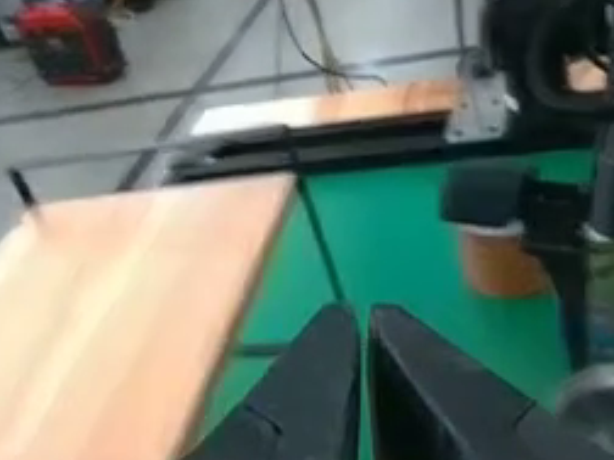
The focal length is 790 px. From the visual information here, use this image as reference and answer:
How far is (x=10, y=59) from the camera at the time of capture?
14.574ft

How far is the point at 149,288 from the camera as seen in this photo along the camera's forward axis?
425mm

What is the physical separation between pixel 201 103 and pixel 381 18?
0.93m

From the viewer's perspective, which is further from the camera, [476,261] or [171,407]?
[476,261]

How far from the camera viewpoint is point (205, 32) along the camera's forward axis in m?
3.92

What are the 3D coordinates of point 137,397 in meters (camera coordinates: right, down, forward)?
(-0.076, 0.075, 0.353)

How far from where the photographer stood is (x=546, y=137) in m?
0.70

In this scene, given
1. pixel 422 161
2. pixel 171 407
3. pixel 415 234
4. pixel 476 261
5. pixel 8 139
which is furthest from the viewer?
pixel 8 139

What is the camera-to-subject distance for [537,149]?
71.0 cm

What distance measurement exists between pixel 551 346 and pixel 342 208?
258mm

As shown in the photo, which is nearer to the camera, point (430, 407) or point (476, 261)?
point (430, 407)

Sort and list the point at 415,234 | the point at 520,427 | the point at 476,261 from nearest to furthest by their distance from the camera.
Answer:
1. the point at 520,427
2. the point at 476,261
3. the point at 415,234

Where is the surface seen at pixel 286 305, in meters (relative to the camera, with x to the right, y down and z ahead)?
(-0.016, 0.059, 0.623)

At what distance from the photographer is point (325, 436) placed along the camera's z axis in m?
0.07

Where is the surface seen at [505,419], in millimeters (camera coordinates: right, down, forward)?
(18, 17, 72)

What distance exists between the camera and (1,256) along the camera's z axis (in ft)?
1.63

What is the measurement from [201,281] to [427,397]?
1.145ft

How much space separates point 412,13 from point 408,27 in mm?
148

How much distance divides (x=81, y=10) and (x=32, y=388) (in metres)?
3.54

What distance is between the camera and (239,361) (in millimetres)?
584

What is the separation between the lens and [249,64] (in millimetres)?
3433

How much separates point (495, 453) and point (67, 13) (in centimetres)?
386.6

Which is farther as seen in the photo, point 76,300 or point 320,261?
point 320,261
